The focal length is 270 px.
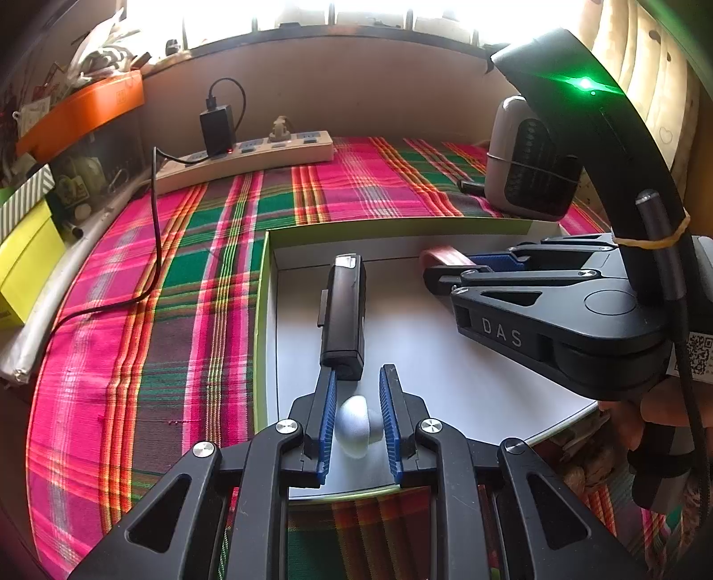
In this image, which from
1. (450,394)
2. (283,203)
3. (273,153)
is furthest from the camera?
(273,153)

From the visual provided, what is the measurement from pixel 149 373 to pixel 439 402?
0.561 ft

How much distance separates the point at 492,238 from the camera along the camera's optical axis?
0.19 metres

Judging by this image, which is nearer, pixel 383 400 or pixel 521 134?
pixel 383 400

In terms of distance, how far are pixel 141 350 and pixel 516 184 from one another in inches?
13.86

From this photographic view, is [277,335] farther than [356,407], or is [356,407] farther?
[277,335]

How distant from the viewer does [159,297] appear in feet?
0.55

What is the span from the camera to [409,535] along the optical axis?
0.09 metres

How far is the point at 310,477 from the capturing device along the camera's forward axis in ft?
0.21

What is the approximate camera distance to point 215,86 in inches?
12.80

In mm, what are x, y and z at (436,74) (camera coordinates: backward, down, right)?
(-361, -423, 149)

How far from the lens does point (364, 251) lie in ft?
0.60

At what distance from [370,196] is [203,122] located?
244 millimetres

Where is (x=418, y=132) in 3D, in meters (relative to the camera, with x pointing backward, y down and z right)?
(-0.449, -0.332, 0.121)

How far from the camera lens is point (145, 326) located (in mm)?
152

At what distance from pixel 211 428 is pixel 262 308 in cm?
6.8

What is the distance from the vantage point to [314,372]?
13.8cm

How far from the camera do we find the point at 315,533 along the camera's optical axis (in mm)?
88

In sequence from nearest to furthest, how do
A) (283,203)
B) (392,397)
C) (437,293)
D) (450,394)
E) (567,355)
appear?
(567,355)
(392,397)
(450,394)
(437,293)
(283,203)

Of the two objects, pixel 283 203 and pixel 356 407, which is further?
pixel 283 203

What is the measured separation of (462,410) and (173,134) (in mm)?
604

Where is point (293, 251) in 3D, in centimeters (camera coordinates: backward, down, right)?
(-17.4, -3.4, -4.1)

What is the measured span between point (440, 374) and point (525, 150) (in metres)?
0.23
